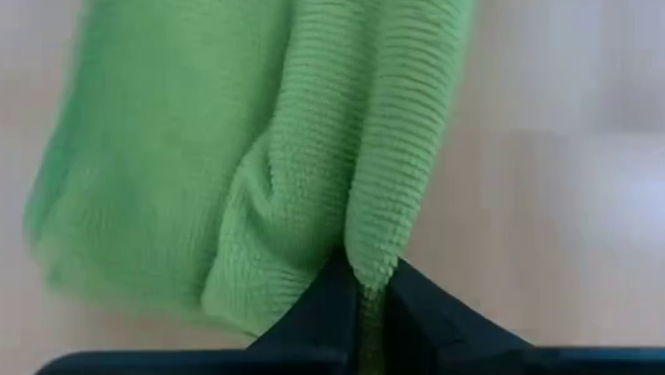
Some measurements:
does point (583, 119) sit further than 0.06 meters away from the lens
Yes.
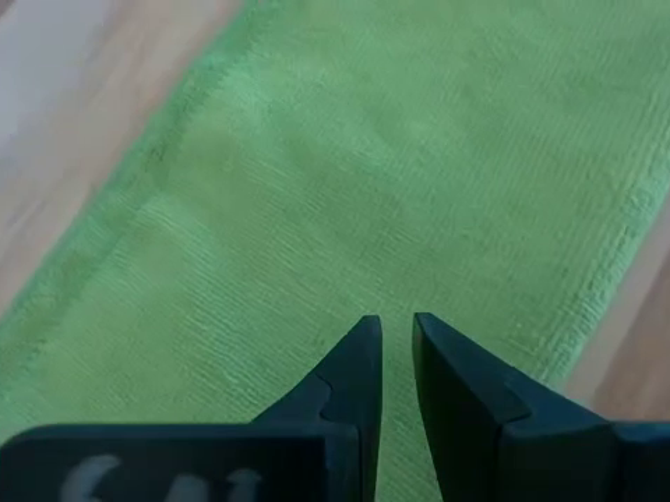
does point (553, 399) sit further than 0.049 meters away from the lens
Yes.
